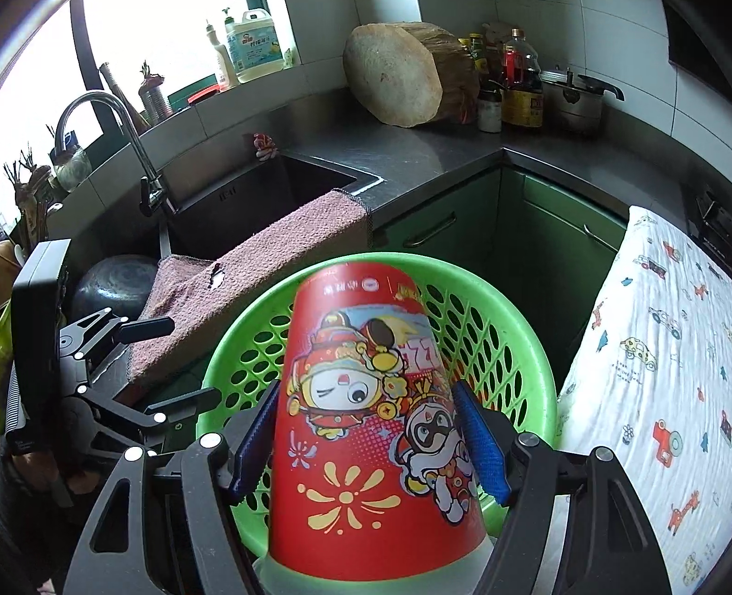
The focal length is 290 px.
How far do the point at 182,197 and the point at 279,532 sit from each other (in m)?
0.763

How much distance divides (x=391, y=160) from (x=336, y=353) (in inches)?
19.09

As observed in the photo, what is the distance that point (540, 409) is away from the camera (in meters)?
0.149

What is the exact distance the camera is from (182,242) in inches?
22.92

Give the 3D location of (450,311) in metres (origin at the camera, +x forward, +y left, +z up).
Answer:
(0.257, -0.079, -0.013)

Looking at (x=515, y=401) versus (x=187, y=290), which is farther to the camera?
(x=187, y=290)

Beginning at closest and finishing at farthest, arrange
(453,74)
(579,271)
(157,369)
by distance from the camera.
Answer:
(157,369) → (453,74) → (579,271)

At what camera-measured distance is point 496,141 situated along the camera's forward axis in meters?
0.514

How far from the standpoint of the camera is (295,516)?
6.0 cm

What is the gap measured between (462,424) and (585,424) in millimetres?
132

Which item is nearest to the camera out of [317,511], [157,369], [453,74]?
[317,511]

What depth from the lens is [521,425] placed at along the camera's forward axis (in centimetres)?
16.4

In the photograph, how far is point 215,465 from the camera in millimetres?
63

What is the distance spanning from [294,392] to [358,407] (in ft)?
0.081

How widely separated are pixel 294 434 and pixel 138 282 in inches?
21.14

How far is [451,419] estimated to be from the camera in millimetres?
87

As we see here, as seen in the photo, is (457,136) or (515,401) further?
(457,136)

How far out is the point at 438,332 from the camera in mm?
288

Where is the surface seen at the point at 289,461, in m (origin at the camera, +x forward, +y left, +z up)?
(0.074, 0.023, -0.049)

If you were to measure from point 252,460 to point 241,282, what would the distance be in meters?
0.281

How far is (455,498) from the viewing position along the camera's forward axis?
6.5 centimetres

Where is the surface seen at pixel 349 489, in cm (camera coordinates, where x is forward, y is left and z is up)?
(6.2, 0.4, -5.0)

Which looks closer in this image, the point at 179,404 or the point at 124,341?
the point at 179,404
